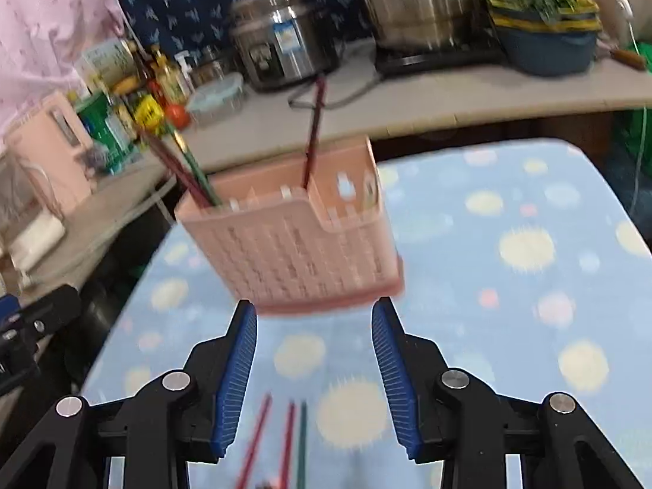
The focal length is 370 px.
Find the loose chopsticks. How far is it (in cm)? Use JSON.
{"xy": [285, 462], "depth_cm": 25.5}
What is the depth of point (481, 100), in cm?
55.6
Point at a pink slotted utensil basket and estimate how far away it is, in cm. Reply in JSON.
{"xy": [294, 249], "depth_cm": 32.2}
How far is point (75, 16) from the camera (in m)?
0.849
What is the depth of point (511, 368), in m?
0.249
